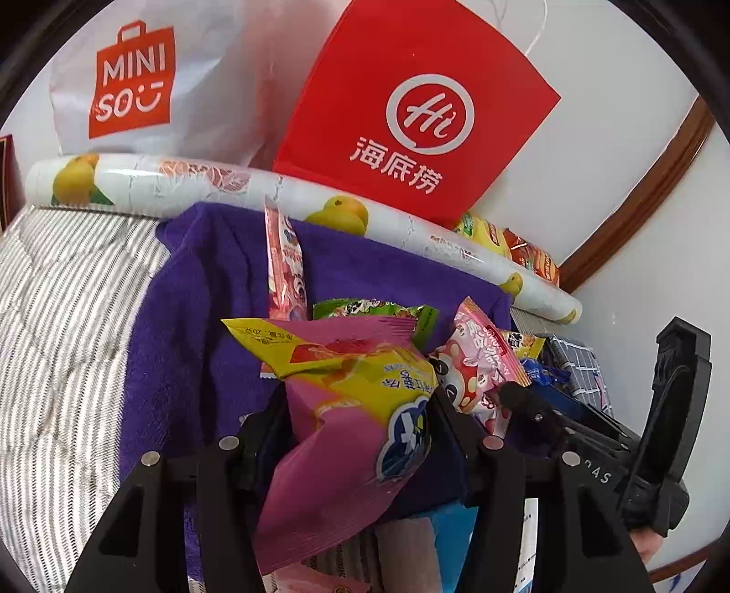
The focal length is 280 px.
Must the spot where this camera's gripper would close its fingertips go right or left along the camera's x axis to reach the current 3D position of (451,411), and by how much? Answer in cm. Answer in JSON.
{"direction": "right", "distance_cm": 3.3}

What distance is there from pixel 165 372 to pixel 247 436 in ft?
0.201

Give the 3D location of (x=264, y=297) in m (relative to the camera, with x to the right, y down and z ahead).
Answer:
(-0.067, -0.014, 0.190)

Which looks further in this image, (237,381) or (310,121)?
(310,121)

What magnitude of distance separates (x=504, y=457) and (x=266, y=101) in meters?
0.303

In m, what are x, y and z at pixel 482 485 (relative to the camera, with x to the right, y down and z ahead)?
(0.034, 0.047, 0.062)

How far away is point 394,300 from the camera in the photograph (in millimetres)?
258

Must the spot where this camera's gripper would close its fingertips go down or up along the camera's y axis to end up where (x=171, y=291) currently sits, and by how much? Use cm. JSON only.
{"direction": "up", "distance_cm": 4.8}

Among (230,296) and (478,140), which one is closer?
(230,296)

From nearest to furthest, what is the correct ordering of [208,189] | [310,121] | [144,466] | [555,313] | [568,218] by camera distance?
[144,466]
[208,189]
[310,121]
[555,313]
[568,218]

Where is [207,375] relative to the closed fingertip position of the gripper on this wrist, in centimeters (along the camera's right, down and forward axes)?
(-8.5, -0.2, 0.8)

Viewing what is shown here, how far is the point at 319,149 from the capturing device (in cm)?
22.5

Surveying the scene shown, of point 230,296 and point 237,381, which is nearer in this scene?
point 237,381

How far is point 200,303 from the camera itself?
0.139 meters

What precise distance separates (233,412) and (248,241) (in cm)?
12.3

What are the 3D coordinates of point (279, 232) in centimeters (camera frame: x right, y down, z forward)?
(-5.3, -5.6, 17.3)

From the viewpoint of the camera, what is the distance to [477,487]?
62mm

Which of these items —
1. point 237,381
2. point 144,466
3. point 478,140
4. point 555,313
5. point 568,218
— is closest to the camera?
point 144,466

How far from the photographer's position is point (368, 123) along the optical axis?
0.678ft

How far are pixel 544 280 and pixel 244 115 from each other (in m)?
0.456

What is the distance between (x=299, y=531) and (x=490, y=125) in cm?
32.6

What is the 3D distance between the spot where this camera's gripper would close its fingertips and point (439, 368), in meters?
0.067

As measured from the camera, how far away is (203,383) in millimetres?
133

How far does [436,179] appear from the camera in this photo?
0.259m

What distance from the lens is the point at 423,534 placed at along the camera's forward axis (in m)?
0.098

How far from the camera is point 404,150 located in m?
0.231

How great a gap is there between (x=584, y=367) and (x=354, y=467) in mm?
487
